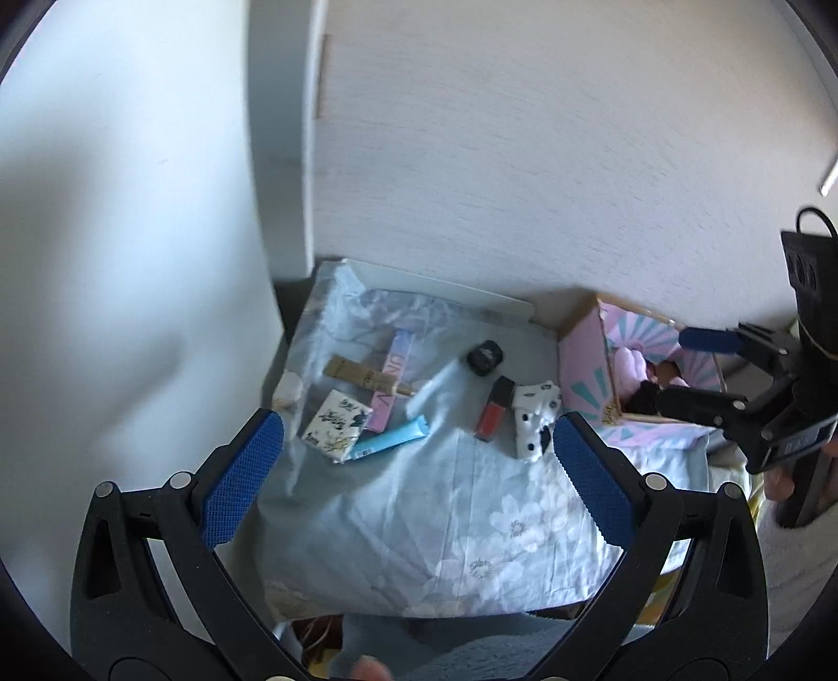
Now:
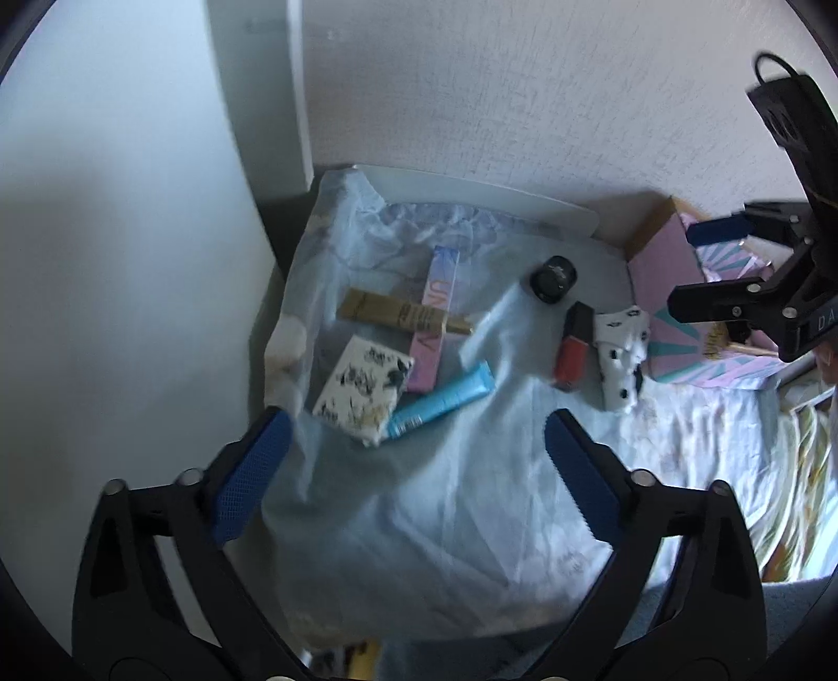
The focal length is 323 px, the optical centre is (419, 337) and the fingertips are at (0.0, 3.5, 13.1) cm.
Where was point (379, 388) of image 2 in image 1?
[347, 426]
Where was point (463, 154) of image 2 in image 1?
[424, 258]
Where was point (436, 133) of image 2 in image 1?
[403, 243]
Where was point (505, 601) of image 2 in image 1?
[428, 590]
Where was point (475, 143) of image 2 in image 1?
[433, 251]
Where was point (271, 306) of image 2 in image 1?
[278, 365]
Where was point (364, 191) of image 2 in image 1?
[349, 281]
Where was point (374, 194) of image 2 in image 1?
[357, 282]
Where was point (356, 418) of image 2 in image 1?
[330, 444]
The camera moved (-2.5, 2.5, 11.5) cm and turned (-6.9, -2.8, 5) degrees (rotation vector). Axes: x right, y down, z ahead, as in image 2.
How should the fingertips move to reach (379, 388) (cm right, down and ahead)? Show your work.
Same point in image 1: (347, 426)
Lens distortion: small
With the camera's turn undone = (347, 426) rotated by (6.9, 2.8, -5) degrees = (371, 390)
Disparity in x = 371 - 379 = -8 px, too small to triangulate
Depth by eye: about 24.3 cm
Right of the camera = (x - centre x) * depth / focal length = (379 - 419) * 24.3 / 323 = -3.0 cm
Down from the camera = (y - centre y) * depth / focal length = (388 - 337) * 24.3 / 323 = 3.8 cm
From the fingertips = (right, down, depth) - fingertips = (-3.0, 3.8, 24.3) - (0.0, 3.5, 13.1) = (-3.0, 0.3, 11.2) cm
Between the fingers? no
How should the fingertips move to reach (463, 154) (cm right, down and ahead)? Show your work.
Same point in image 1: (424, 258)
Lens distortion: too large to triangulate
Depth by eye: about 25.5 cm
Right of the camera: about 4.0 cm
Down from the camera: about -16.4 cm
From the fingertips = (right, down, depth) - fingertips = (4.0, -16.4, 25.5) - (0.0, 3.5, 13.1) = (4.0, -19.9, 12.4) cm
Between the fingers? no
